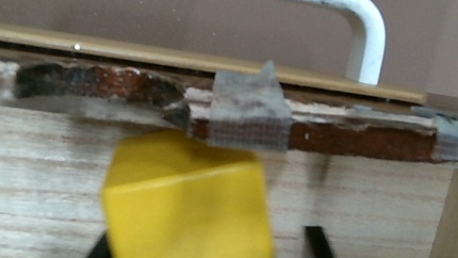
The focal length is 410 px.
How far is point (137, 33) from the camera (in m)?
0.27
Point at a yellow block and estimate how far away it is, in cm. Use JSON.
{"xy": [191, 240], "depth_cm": 12.4}
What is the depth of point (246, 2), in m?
0.27
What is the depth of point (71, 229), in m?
0.17
